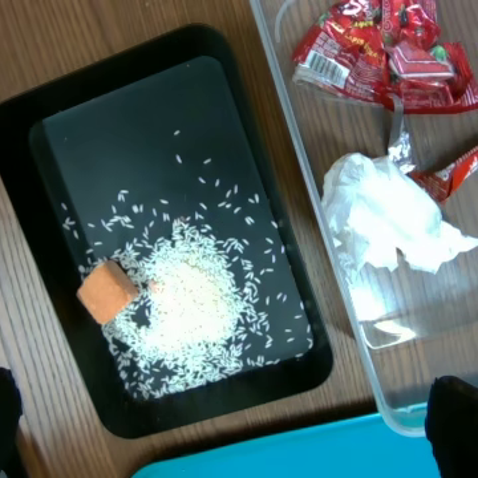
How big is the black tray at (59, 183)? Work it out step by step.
Real size ≈ 27.6 cm
Edge pixels: (96, 64), (234, 410)
Size in pixels = √((234 − 96)² + (410 − 64)²) = 373 px
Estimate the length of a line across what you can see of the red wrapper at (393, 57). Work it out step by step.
Real size ≈ 11.4 cm
Edge pixels: (294, 57), (465, 57)
Size in pixels = 465 − 294 = 171 px
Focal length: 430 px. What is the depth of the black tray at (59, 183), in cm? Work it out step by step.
Depth = focal length × real size ÷ size in pixels = 430 × 27.6 ÷ 373 = 31.8 cm
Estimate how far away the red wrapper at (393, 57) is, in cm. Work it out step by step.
Depth = focal length × real size ÷ size in pixels = 430 × 11.4 ÷ 171 = 28.7 cm
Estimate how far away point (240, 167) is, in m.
0.33
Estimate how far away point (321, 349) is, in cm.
34.4
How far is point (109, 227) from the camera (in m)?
0.35
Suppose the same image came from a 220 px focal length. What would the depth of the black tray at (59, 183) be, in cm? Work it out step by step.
Depth = focal length × real size ÷ size in pixels = 220 × 27.6 ÷ 373 = 16.3 cm
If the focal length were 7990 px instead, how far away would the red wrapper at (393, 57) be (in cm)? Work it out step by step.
Depth = focal length × real size ÷ size in pixels = 7990 × 11.4 ÷ 171 = 532.7 cm
